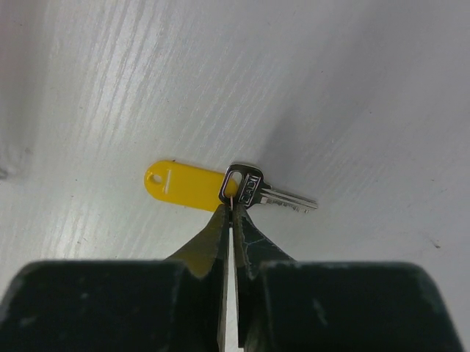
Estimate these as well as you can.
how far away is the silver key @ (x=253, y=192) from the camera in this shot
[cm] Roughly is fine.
about 15 cm
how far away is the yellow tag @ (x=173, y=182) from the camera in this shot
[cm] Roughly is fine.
about 15 cm
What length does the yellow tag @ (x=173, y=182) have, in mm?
about 39 mm
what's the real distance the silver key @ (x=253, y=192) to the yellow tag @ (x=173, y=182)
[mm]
about 42 mm
